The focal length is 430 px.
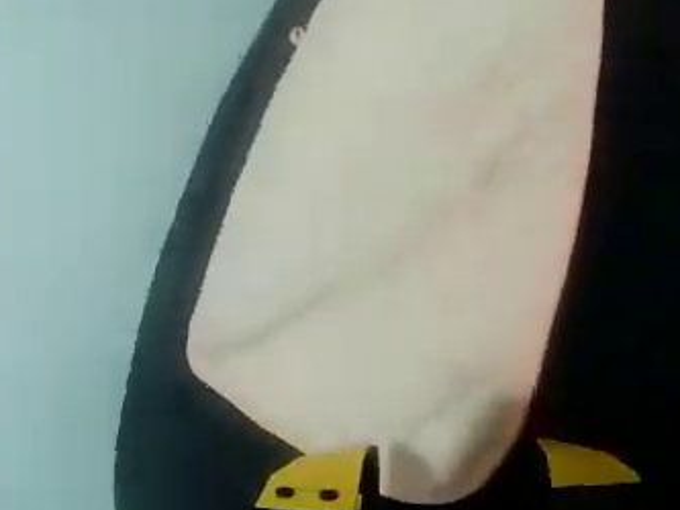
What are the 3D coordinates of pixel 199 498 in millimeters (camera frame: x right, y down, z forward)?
(-119, 181, 283)

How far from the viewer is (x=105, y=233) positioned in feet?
1.99

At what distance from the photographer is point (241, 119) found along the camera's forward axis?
1.662 feet

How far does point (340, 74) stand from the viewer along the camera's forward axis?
31.4cm

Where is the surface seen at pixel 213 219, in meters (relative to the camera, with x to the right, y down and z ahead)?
(-0.134, -0.036, 0.439)

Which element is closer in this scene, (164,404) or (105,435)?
(164,404)

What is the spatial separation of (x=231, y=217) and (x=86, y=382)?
1.397 ft

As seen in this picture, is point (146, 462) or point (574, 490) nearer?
point (574, 490)

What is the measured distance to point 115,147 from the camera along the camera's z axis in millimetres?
613

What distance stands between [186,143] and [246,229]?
0.42 meters

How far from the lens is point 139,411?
49.2cm

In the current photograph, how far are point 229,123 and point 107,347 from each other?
1.262 feet

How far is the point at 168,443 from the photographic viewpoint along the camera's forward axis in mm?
368

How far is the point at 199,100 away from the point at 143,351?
0.41 meters

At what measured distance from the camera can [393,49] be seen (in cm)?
26.3

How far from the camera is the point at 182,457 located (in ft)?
1.08

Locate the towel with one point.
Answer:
[417,194]

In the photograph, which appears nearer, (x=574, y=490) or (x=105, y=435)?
(x=574, y=490)
